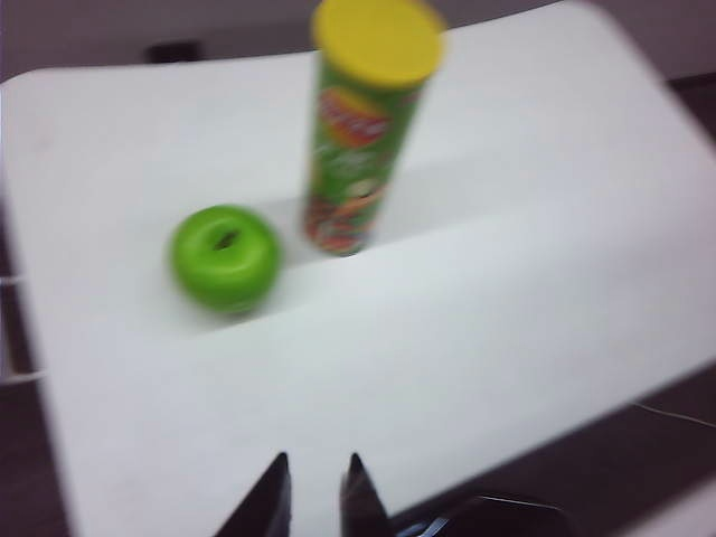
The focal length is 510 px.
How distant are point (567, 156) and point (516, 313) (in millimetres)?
205

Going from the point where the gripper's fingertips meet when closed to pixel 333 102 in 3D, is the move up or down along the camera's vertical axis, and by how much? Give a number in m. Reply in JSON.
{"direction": "up", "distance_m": 0.132}

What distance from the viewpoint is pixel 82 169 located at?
42.9 cm

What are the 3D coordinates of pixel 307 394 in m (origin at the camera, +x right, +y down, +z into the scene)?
(-0.045, 0.093, 0.381)

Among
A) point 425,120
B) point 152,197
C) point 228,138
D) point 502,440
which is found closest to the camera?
point 502,440

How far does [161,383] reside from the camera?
364mm

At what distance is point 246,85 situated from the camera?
0.51 meters

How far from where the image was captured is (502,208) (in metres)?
0.49

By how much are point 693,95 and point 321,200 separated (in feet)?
6.02

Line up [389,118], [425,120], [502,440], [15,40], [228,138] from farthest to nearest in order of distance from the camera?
[15,40] > [425,120] > [228,138] > [502,440] > [389,118]

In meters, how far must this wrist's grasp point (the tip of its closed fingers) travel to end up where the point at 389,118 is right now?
0.23

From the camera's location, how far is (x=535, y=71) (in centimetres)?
59.5

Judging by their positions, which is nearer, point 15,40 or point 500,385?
point 500,385

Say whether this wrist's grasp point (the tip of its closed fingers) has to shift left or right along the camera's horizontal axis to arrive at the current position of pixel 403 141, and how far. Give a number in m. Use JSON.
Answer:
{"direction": "right", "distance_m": 0.032}

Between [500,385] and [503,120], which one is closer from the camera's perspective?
[500,385]

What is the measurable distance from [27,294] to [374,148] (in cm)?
27.7

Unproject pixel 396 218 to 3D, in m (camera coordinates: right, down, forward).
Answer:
(0.027, -0.047, 0.467)

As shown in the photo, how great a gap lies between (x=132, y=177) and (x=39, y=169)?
7.2 centimetres

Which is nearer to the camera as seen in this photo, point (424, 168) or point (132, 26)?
point (424, 168)

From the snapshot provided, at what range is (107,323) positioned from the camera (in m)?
0.38

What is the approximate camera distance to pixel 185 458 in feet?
1.14

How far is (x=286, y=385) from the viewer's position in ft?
1.25

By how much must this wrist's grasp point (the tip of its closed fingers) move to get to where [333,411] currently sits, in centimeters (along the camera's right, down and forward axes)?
(-1.6, 6.8, 28.4)

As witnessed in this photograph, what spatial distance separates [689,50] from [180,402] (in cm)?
177.1

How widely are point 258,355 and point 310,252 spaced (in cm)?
10.0

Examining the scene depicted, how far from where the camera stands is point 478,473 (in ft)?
1.25

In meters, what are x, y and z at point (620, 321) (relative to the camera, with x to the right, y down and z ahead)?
(0.229, 0.047, 0.462)
